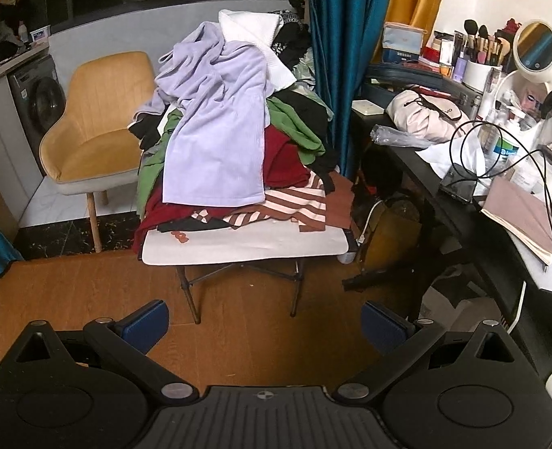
> depth of the mustard chair at [97, 124]
approx. 123.5cm
> How far away from the viewer does the spot at pixel [377, 198] sit?
approx. 110.8cm
> Could you check which is nearer to the camera, the spot at pixel [88, 50] or the spot at pixel [474, 43]?
the spot at pixel [474, 43]
> The spot at pixel [151, 46] is how far from the camera?
approx. 190.7cm
> Which of the spot at pixel [281, 116] or the spot at pixel [116, 86] is the shorter distance from the camera?
the spot at pixel [281, 116]
